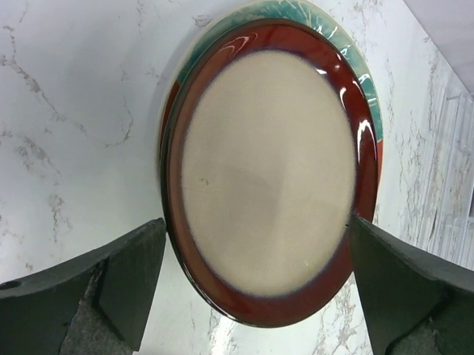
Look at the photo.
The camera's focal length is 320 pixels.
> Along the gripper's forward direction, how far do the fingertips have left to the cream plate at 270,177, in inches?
2.7 inches
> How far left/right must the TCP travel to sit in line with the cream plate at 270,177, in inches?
0.4 inches right
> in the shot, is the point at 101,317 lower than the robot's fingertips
Yes
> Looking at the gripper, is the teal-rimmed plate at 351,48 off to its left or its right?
Right
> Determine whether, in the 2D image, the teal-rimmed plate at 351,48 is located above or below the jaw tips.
Above
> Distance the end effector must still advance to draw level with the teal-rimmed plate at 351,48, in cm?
17.0 centimeters
